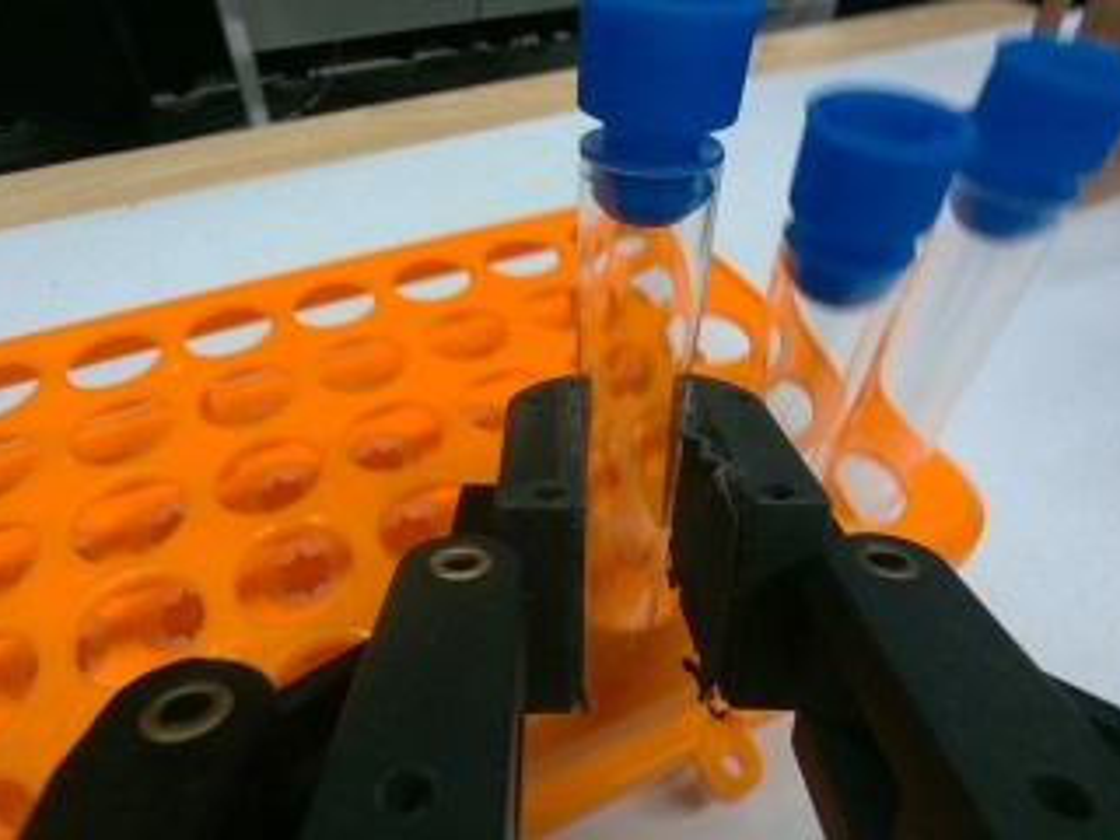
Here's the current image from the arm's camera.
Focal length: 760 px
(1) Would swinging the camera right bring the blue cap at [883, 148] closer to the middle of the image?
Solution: yes
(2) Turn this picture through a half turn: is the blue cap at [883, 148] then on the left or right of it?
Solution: left
